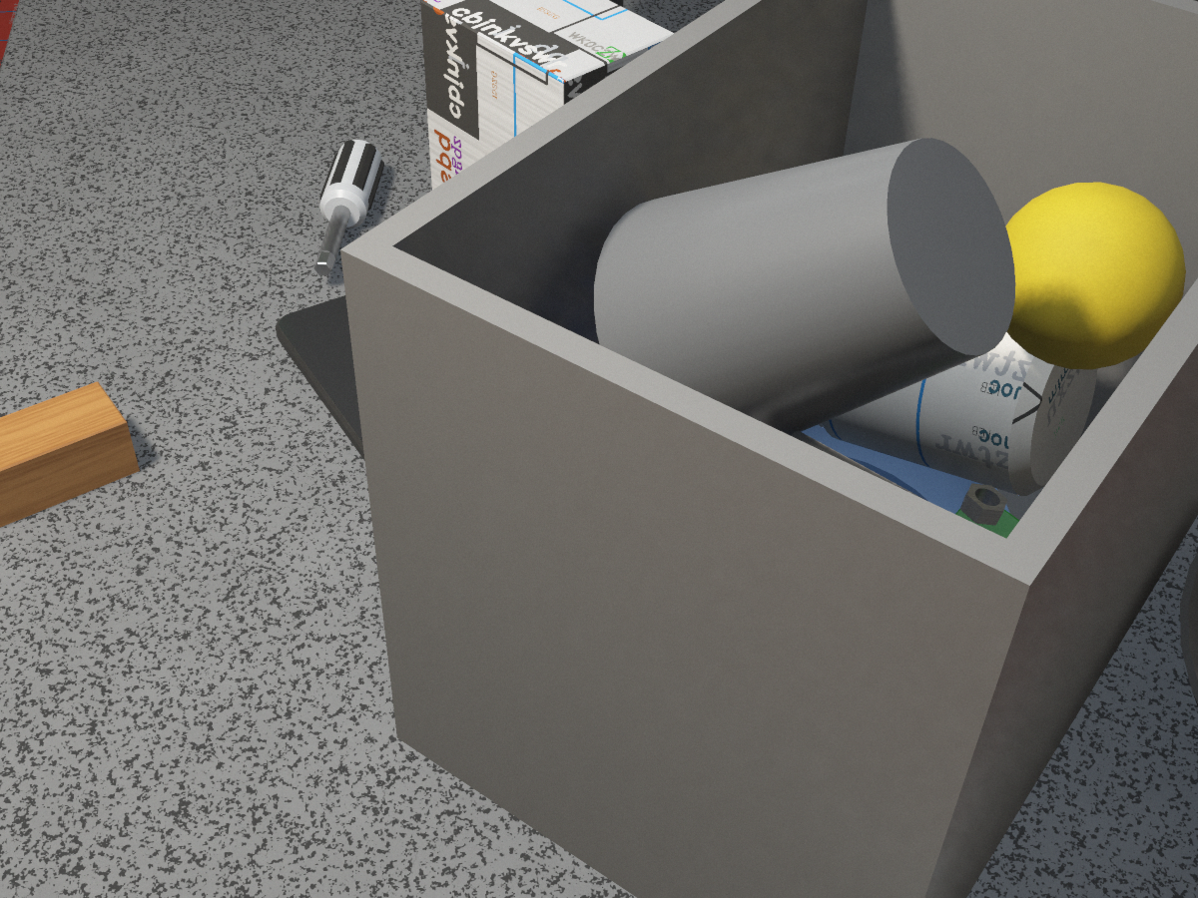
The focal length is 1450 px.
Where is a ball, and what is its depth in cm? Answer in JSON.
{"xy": [1092, 274], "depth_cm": 47.4}
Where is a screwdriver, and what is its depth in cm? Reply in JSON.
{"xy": [347, 196], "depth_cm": 76.6}
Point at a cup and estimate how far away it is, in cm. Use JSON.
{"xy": [812, 282], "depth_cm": 40.5}
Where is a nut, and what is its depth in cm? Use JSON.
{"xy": [983, 504], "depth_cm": 47.8}
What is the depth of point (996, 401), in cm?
53.2
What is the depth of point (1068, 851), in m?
0.51
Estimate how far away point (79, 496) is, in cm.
62.9
